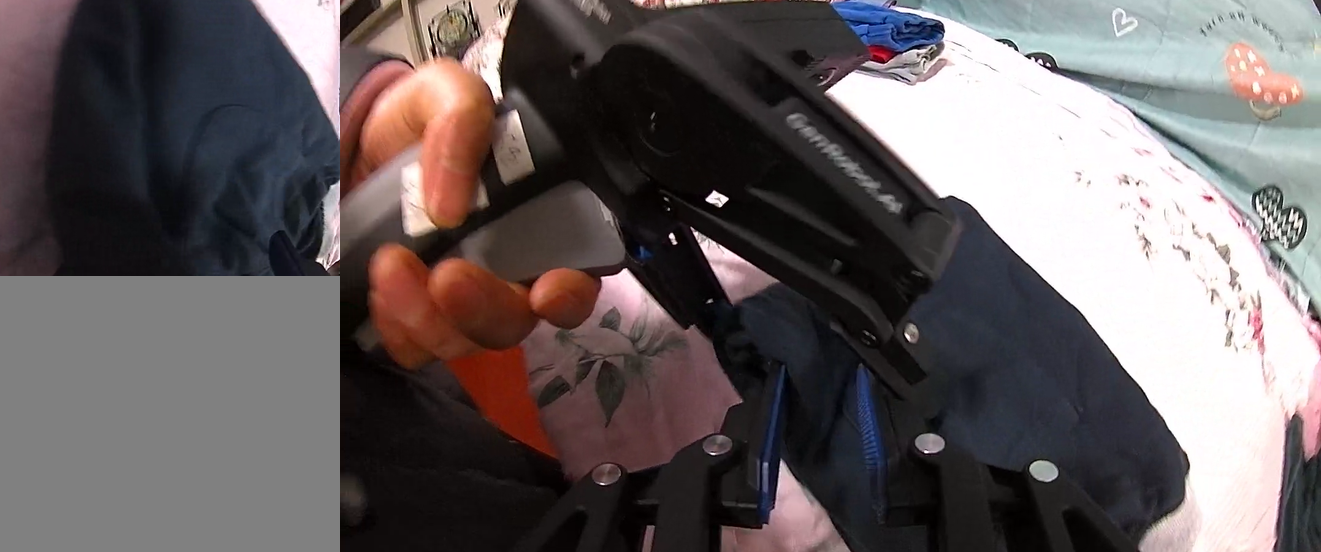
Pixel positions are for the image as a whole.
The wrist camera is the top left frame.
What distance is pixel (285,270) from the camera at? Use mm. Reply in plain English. In camera coordinates, pixel (285,270) has a depth of 92 mm.
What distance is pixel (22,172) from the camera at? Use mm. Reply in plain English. In camera coordinates, pixel (22,172) has a depth of 100 mm.
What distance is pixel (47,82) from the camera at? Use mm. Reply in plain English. In camera coordinates, pixel (47,82) has a depth of 107 mm.
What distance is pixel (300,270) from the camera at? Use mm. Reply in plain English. In camera coordinates, pixel (300,270) has a depth of 84 mm.
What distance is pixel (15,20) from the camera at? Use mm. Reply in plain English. In camera coordinates, pixel (15,20) has a depth of 94 mm.
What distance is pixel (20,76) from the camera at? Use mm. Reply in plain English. In camera coordinates, pixel (20,76) has a depth of 99 mm.
